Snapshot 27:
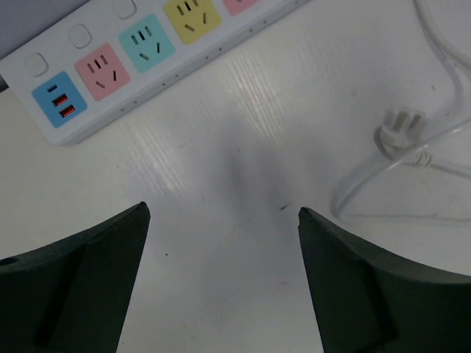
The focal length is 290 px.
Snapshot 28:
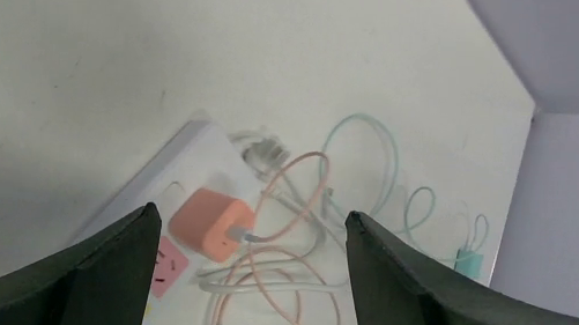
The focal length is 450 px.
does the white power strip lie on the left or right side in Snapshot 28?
Left.
